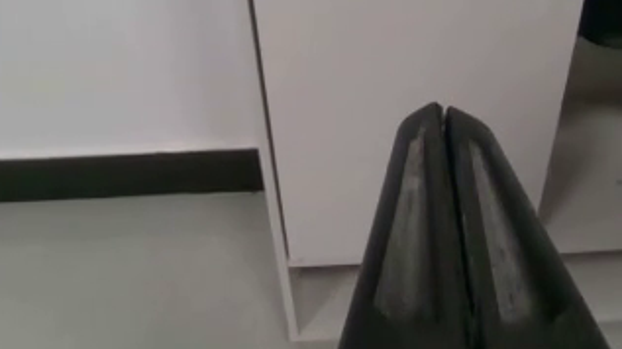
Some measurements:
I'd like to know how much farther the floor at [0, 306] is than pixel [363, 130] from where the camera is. Close to 9.5 inches.
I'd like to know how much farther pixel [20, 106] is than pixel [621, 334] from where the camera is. Close to 5.5 inches.
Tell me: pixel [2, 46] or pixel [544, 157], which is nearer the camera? Should be pixel [544, 157].
